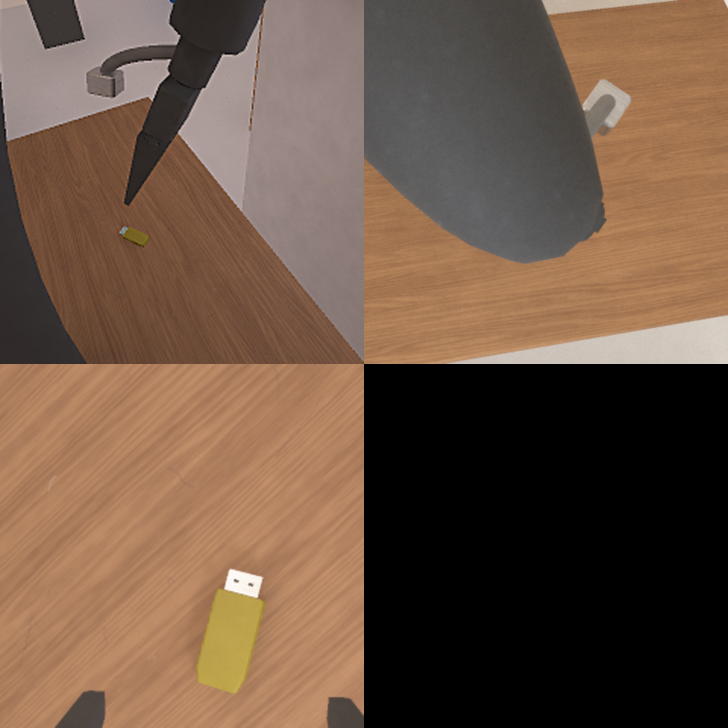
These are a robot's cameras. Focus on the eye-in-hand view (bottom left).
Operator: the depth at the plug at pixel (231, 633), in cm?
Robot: about 22.6 cm
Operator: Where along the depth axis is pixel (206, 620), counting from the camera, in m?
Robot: about 0.238 m
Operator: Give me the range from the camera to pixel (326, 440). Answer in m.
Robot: about 0.234 m
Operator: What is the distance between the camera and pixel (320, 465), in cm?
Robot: about 23.3 cm
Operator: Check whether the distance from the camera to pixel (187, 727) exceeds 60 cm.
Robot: no
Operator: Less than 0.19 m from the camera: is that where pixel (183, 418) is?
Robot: no
